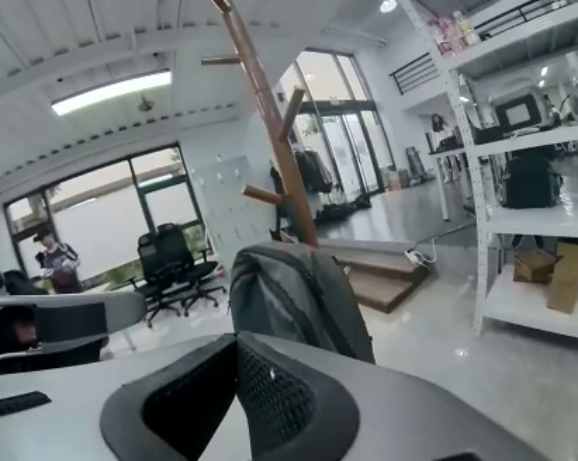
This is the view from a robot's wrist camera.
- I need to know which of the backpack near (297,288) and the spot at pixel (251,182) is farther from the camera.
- The spot at pixel (251,182)
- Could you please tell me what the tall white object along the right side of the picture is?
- A metal shelving unit
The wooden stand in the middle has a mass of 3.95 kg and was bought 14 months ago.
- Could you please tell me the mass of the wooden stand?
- The wooden stand has a mass of 3.95 kg.
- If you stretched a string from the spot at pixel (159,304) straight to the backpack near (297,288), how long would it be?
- 287cm
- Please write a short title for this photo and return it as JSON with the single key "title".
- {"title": "A Bright Workspace Seen from a Gripper"}
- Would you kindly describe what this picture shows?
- A wide-angle view of a bright indoor workspace shows a grey bag near a wooden stand with pegs, white shelves on the right, and black office chairs and a person near the windows on the left.
